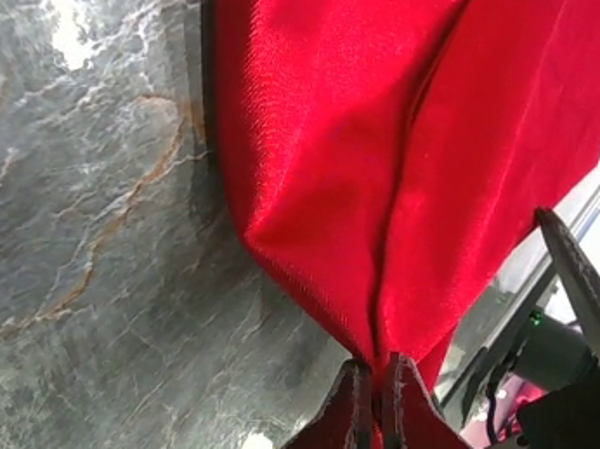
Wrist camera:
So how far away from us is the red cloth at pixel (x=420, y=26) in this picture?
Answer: 162 millimeters.
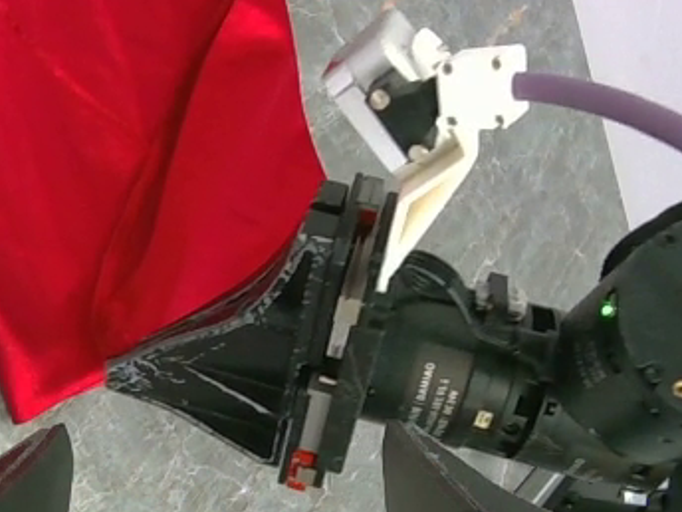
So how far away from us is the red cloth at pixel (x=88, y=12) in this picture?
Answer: 373 millimeters.
